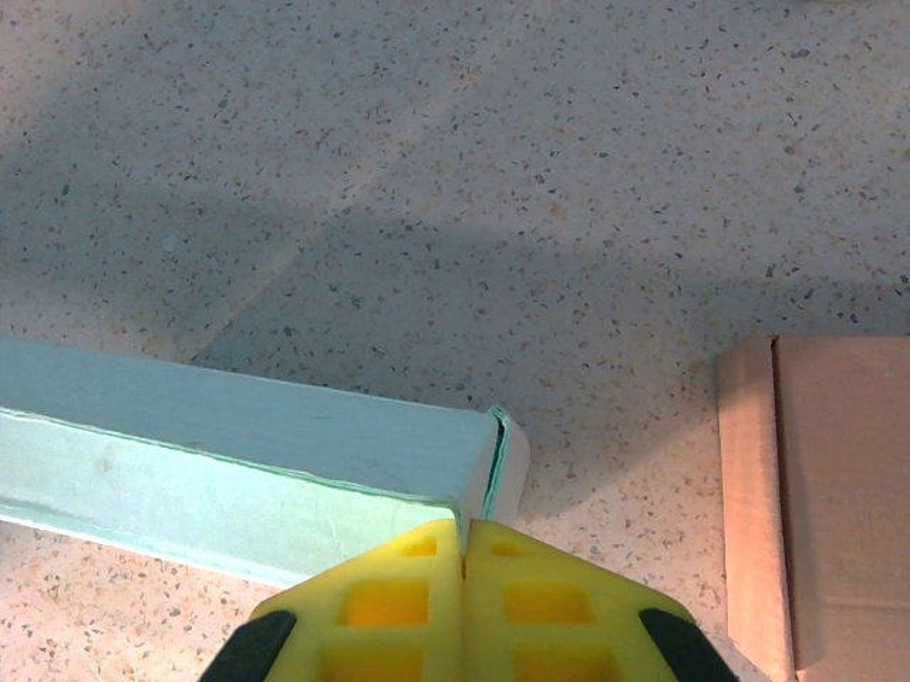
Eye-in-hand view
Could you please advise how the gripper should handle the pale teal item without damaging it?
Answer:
Grip gently across its narrow width.
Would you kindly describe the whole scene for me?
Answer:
A yellow gripper with its fingers together reaches in from the bottom of the view, over a pale speckled surface. A long, pale teal box lies on the left, and part of a brown cardboard box is visible on the right. Shadows fall across much of the surface, while the lower part is more brightly lit.
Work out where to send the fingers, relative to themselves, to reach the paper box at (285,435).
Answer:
left by 3.6 cm, up by 0.8 cm, forward by 2.3 cm
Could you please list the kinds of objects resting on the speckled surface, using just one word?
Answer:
Boxes
